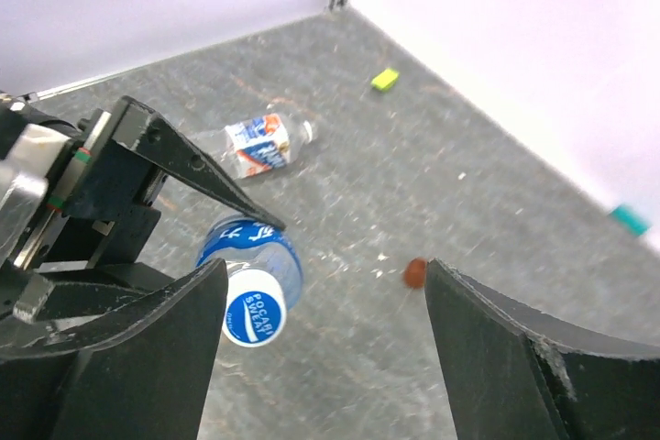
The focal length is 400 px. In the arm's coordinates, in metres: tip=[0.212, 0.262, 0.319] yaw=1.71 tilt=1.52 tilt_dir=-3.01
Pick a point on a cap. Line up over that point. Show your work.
Cap: pixel (255, 316)
Spot straight below the gripper: (286, 416)
Gap right in the image ≈ -0.026 m
Gap up in the image ≈ -0.005 m, after correcting for the viewing angle (in raw pixels, the point is above the landing spot)
Image right, in the arm's axes = (cos(yaw), sin(yaw)) = (cos(1.71), sin(1.71)) = (-0.139, 0.990)
Image up, in the arm's axes = (-sin(yaw), cos(yaw)) = (-0.990, -0.139)
Move = gap right * image right + gap up * image up = -0.026 * (-0.139, 0.990) + (-0.005) * (-0.990, -0.139) = (0.009, -0.025) m
New position = tip + move = (0.212, 0.262) + (0.009, -0.025) = (0.221, 0.237) m
Length of the move = sqrt(0.009^2 + (-0.025)^2) = 0.027 m
Lined up before moving (within 0.02 m)? 0.027 >= 0.02, so no
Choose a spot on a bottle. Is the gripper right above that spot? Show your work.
Bottle: pixel (258, 144)
Spot straight below the gripper: (286, 416)
Gap right in the image ≈ -0.060 m
Gap up in the image ≈ 0.305 m
Image right, in the arm's axes = (cos(yaw), sin(yaw)) = (cos(1.71), sin(1.71)) = (-0.139, 0.990)
Image up, in the arm's axes = (-sin(yaw), cos(yaw)) = (-0.990, -0.139)
Move = gap right * image right + gap up * image up = -0.060 * (-0.139, 0.990) + 0.305 * (-0.990, -0.139) = (-0.294, -0.102) m
New position = tip + move = (0.212, 0.262) + (-0.294, -0.102) = (-0.082, 0.160) m
Length of the move = sqrt((-0.294)^2 + (-0.102)^2) = 0.311 m
Lined up (within 0.02 m)? 0.311 >= 0.02, so no
